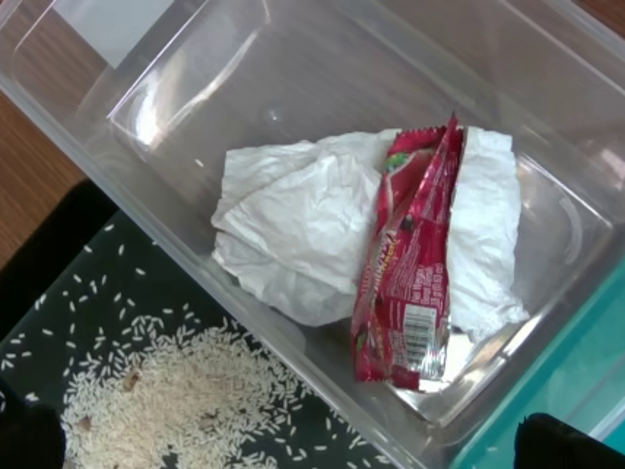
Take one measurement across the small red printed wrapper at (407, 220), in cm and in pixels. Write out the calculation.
Real size ≈ 12.9 cm
Edges: (395, 384), (415, 131)
Size in the image = √((415 - 395)² + (384 - 131)²) = 254 px
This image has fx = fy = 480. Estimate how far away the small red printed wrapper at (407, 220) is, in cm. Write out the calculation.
Distance = focal length × real size / size in the image = 480 × 12.9 / 254 = 24.4 cm
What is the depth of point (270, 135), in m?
0.305
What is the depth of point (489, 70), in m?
0.269
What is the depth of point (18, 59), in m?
0.234
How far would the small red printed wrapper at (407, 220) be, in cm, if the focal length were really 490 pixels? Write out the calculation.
Distance = focal length × real size / size in the image = 490 × 12.9 / 254 = 24.9 cm
